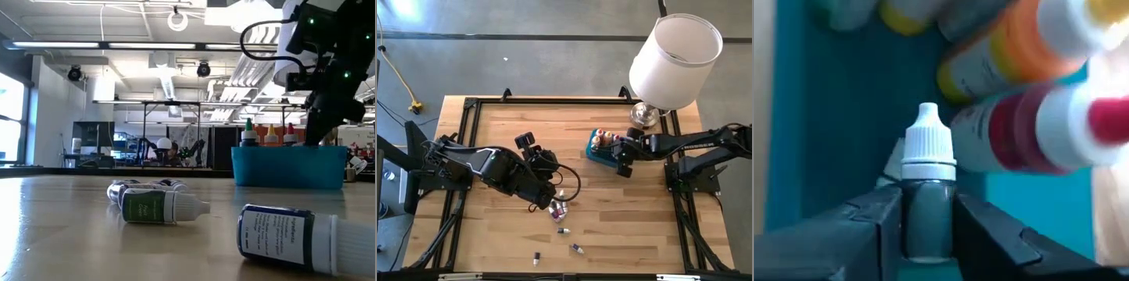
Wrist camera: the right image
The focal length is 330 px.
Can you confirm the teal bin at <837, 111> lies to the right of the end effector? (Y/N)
N
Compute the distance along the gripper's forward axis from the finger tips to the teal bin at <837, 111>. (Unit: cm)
Approx. 7.4cm
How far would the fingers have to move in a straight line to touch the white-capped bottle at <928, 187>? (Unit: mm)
Approx. 16mm
